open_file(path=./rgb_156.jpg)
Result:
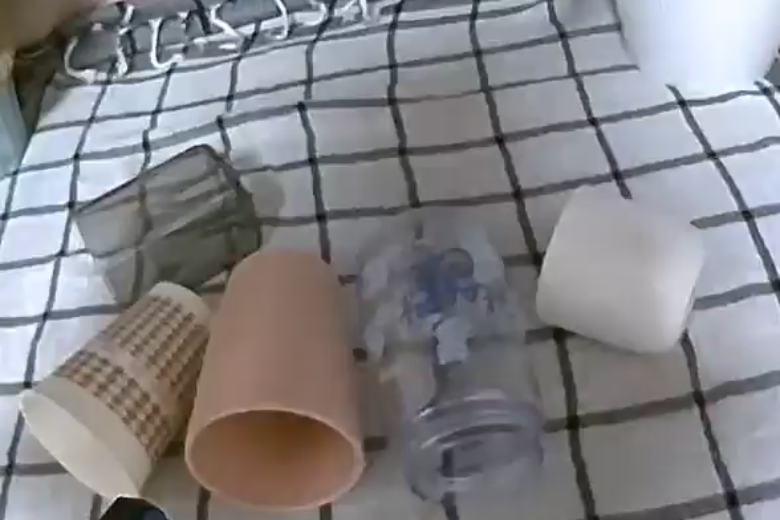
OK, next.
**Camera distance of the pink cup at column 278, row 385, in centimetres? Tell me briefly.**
About 31.1 cm from the camera.

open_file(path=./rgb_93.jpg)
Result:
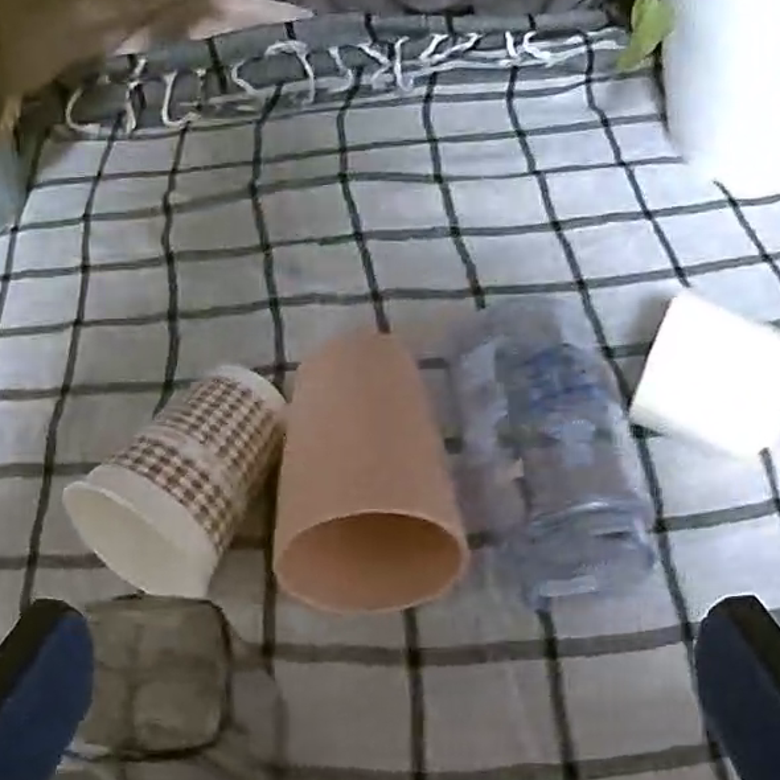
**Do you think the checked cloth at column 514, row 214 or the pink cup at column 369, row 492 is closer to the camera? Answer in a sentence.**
The pink cup is closest.

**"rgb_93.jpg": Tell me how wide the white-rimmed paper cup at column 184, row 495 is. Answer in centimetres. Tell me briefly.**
About 5.8 cm, judging by the image.

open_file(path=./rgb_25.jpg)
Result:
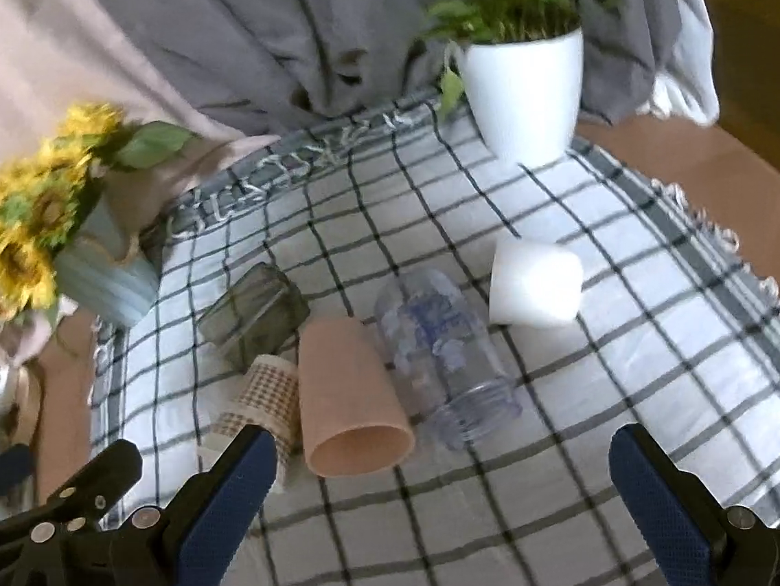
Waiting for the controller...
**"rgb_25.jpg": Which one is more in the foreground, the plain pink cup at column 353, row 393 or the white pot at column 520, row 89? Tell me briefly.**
Looks like the plain pink cup.

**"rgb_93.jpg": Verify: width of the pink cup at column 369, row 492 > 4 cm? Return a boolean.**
True

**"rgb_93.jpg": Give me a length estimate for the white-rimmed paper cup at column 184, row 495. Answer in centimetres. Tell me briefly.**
About 10.5 cm, I think.

